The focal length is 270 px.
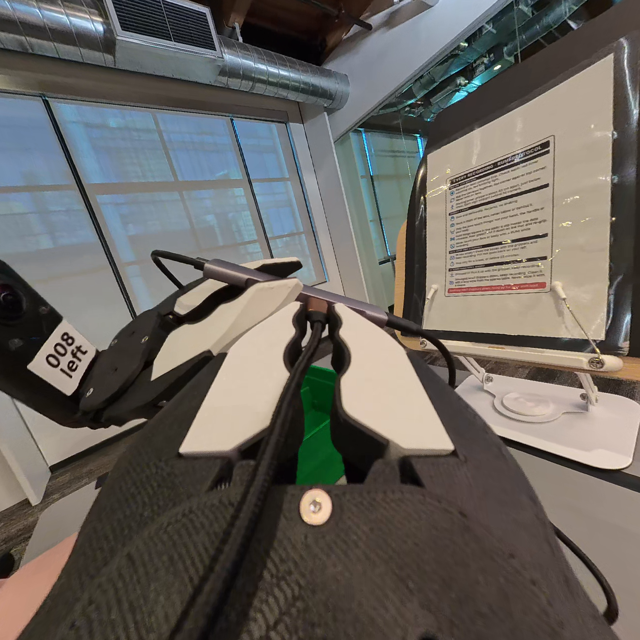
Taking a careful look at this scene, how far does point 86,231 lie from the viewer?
7.352 ft

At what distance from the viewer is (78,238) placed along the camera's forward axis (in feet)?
7.253

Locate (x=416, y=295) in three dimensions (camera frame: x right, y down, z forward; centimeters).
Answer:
(16.3, -4.1, 45.1)

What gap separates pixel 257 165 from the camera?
10.341 ft

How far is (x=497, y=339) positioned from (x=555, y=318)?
0.064m

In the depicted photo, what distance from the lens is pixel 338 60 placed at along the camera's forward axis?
9.499 ft

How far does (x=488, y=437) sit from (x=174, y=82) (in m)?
3.593

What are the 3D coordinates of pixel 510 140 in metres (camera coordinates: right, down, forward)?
(0.240, -0.226, 0.339)

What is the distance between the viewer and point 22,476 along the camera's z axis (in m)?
1.787

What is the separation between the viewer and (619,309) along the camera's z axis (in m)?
0.265

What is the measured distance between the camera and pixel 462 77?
3.262 metres

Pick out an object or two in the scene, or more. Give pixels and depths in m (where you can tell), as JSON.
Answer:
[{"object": "copper-coloured plug", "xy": [315, 306], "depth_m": 0.138}, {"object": "green bin", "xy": [319, 415]}, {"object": "sign", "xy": [502, 215], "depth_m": 0.348}, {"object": "white stand", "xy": [540, 408], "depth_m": 0.403}, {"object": "hub", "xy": [238, 273], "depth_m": 0.145}, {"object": "braided cable", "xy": [285, 410]}]

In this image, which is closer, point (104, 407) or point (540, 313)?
point (104, 407)

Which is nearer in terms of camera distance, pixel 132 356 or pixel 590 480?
pixel 132 356

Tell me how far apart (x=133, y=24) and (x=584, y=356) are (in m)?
2.738

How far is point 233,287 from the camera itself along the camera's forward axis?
0.543 ft

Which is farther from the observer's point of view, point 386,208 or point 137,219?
point 386,208

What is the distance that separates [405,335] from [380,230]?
169.79 inches
